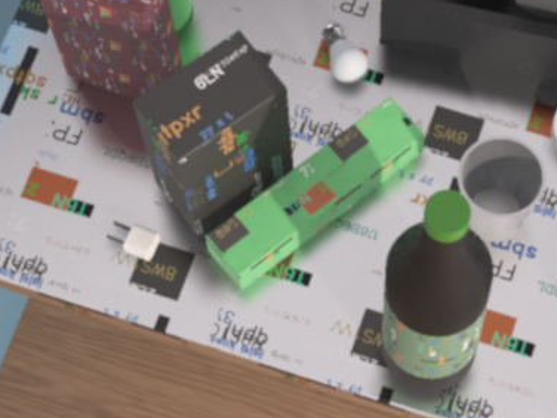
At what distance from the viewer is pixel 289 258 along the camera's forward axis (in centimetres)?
142.7

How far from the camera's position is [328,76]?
1.48m

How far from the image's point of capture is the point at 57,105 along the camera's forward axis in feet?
4.87

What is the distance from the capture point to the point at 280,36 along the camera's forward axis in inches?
59.01

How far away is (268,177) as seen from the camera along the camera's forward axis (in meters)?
1.43

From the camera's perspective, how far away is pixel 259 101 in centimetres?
130.0

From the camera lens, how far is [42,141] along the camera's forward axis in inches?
57.98
